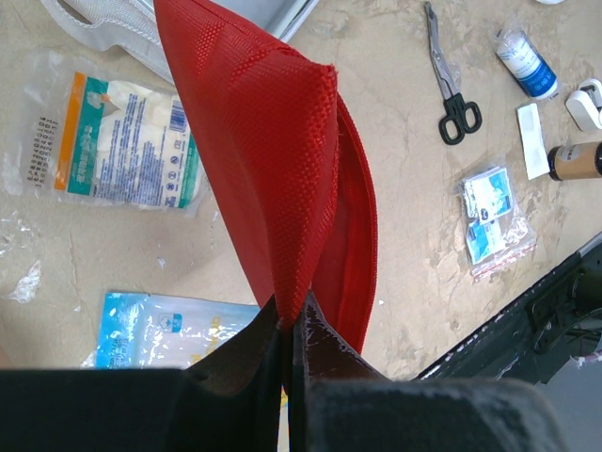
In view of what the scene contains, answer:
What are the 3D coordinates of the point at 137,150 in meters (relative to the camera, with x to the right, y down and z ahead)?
(-0.115, -0.053, 0.290)

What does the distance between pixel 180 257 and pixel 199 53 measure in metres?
0.234

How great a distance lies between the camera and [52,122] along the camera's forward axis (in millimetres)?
270

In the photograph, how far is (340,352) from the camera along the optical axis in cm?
9.0

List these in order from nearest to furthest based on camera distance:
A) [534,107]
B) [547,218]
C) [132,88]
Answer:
[132,88], [534,107], [547,218]

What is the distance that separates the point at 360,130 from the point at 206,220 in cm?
16.8

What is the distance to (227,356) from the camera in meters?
0.088

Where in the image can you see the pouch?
(288, 141)

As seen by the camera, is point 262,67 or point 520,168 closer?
point 262,67

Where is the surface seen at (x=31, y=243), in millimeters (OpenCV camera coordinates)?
(-180, 12, 275)

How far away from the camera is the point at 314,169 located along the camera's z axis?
0.083 metres

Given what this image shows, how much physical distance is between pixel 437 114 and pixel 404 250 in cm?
14.9

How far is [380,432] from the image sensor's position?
0.103 feet

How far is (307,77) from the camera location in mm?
76

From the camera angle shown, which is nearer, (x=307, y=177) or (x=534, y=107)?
(x=307, y=177)

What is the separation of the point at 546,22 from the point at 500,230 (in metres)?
0.276

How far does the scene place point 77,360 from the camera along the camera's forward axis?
28.8 cm

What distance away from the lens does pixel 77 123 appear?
27.8 centimetres
